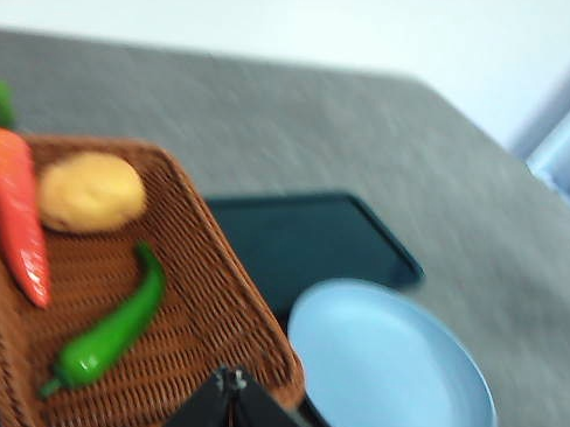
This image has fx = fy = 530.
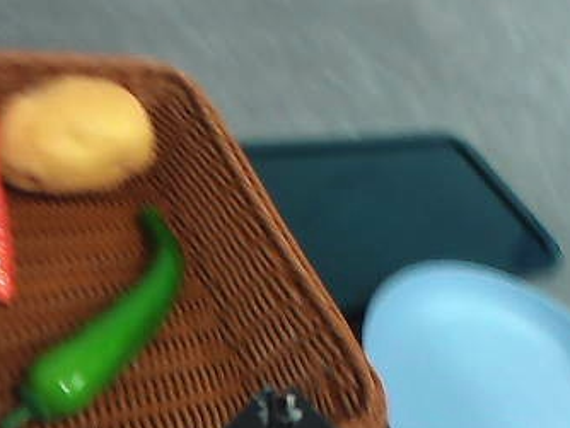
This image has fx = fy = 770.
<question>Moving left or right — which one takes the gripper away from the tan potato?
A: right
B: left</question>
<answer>A: right</answer>
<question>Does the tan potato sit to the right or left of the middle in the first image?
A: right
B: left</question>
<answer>B: left</answer>
